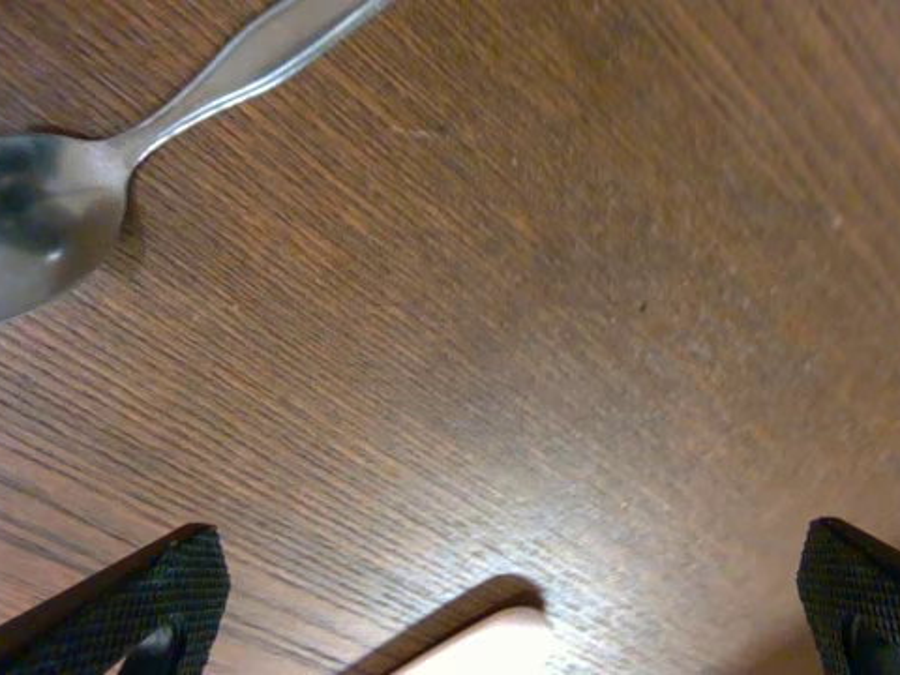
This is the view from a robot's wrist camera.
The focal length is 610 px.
Measured left/right from the fingertips, the spoon sits 8.4 centimeters left.
Looking down the gripper's axis, the fingertips are behind the spoon by 3.2 centimeters.
In the wrist camera image, pointing straight at the spoon requires the gripper to move up.
